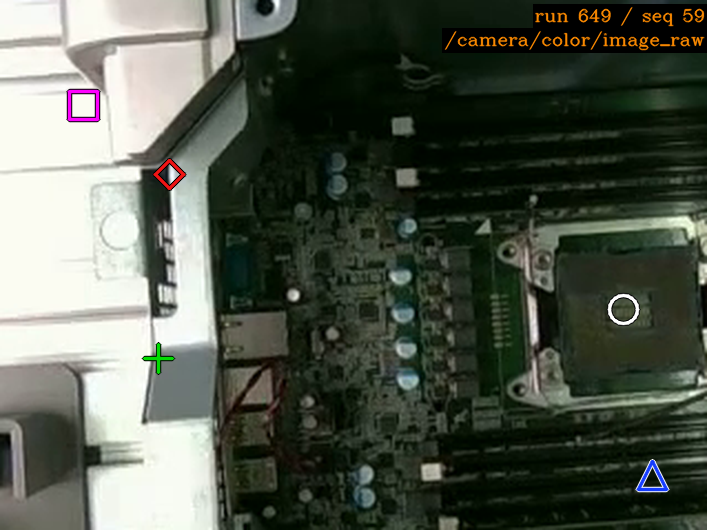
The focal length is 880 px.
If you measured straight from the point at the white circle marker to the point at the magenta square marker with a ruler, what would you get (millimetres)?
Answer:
241 mm.
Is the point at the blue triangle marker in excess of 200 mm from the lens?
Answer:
Yes.
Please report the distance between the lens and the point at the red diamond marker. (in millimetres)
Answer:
223 mm.
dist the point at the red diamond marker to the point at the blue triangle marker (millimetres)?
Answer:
236 mm.
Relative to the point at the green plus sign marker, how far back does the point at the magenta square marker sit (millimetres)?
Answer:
161 mm.
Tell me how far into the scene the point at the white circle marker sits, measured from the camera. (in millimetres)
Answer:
354 mm.
